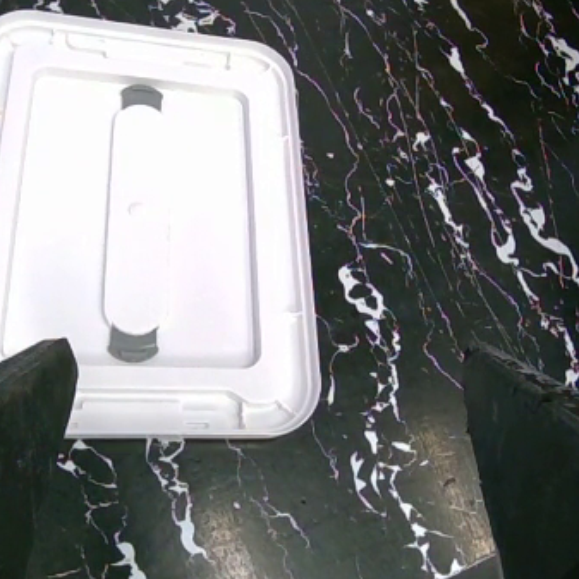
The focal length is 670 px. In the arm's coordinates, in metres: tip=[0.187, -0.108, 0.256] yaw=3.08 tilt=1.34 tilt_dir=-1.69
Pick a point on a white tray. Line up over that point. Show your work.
White tray: pixel (145, 219)
Spot straight below the gripper: (157, 503)
Offset right in the picture ≈ -0.024 m
Offset up in the picture ≈ 0.174 m
Picture right, in the arm's axes = (cos(yaw), sin(yaw)) = (cos(3.08), sin(3.08)) = (-0.998, 0.062)
Picture up, in the arm's axes = (-sin(yaw), cos(yaw)) = (-0.062, -0.998)
Move = offset right × picture right + offset up × picture up = -0.024 × (-0.998, 0.062) + 0.174 × (-0.062, -0.998) = (0.013, -0.175) m
Target = tip + move = (0.187, -0.108) + (0.013, -0.175) = (0.200, -0.283) m
Length of the move = √(0.013² + (-0.175)²) = 0.175 m
Lined up before moving (within 0.02 m)? 0.175 ≥ 0.02, so no
